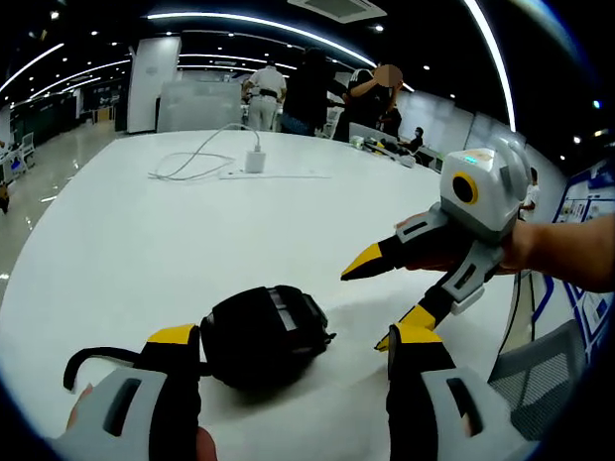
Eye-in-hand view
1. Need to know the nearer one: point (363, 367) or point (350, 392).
point (350, 392)
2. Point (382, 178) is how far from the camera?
72.5 centimetres
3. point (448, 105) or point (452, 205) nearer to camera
point (452, 205)
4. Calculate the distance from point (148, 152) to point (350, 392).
75.0 centimetres
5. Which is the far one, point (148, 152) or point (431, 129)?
point (431, 129)
